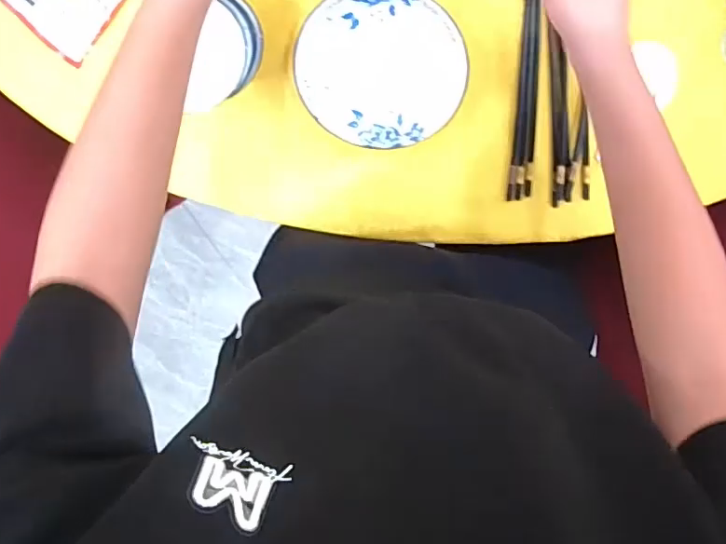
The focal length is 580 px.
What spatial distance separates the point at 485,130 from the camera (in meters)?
0.56

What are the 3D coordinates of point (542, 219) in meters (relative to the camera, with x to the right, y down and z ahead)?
(0.194, -0.057, 0.598)

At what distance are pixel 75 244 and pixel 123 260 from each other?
0.03 metres

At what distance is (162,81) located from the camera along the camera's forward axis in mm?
335

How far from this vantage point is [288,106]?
57.2 cm

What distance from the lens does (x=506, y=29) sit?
1.669 ft

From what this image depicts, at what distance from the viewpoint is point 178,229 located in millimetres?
1436

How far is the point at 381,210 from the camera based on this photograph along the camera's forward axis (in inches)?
24.05

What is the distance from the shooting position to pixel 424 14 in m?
0.49

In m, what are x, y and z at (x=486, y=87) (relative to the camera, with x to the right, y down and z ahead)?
(0.122, -0.182, 0.536)

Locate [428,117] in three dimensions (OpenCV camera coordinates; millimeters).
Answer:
(64, -149, 538)

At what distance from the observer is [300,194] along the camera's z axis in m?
0.62

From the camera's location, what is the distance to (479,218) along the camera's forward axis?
1.979 ft
